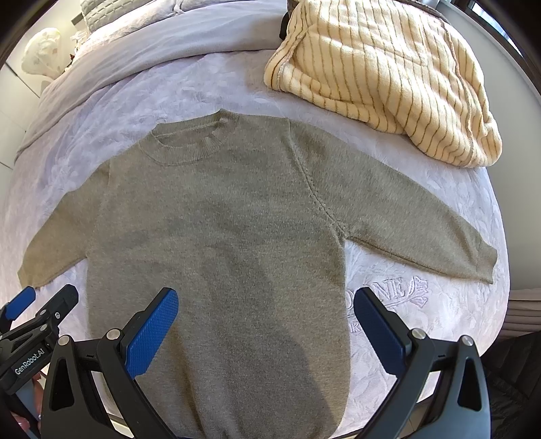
**What distance separates pixel <136, 142> from the camera (metres)? Roughly is fine. Return JSON.**
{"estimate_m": 0.30}

**what is distance of the cream striped garment at <382, 68> to the camera
I need it in metres. Roughly is fine. Return JSON.**
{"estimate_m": 0.19}

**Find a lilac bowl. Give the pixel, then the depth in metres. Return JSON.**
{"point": null, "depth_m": null}

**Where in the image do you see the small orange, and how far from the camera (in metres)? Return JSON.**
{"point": null, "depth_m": null}

